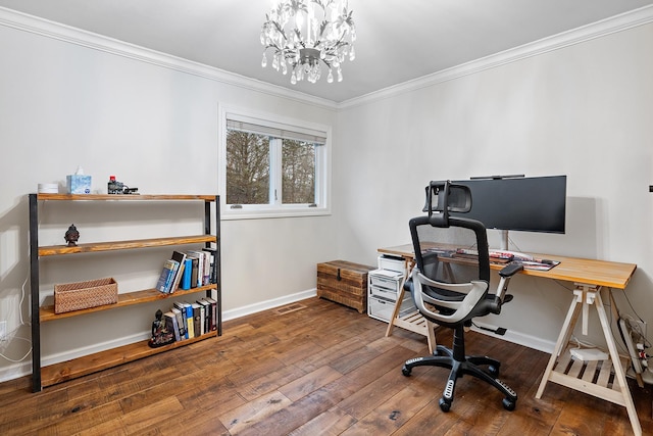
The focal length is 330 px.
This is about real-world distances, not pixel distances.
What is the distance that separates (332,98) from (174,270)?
2569mm

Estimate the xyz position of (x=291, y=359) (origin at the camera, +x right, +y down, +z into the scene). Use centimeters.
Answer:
(-26, 105, 244)

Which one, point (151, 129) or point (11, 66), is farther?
point (151, 129)

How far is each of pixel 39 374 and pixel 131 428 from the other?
83 centimetres

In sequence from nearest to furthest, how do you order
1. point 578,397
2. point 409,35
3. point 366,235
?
point 578,397, point 409,35, point 366,235

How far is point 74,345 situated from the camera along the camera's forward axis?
2.41 metres

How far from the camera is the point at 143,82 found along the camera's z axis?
2.65 m

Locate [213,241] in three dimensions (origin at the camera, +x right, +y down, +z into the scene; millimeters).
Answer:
(-965, 201, 2818)

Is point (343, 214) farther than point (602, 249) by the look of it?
Yes

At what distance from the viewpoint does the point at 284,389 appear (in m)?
2.07

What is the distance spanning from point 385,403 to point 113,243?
7.02ft

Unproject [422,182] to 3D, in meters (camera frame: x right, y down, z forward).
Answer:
(0.97, -0.36, 3.30)

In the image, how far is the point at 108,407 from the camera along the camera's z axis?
188 cm

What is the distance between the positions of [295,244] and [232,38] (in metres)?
2.13

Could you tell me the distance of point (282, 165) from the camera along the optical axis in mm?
3689

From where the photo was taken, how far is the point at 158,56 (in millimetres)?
2686

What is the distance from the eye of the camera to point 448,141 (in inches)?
122

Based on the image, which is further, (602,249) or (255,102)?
(255,102)

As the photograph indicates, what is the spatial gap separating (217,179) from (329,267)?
60.8 inches

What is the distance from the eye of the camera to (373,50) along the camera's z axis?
265cm

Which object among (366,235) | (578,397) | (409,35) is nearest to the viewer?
(578,397)

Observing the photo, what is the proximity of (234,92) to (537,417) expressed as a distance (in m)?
3.37

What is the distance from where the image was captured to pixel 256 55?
108 inches
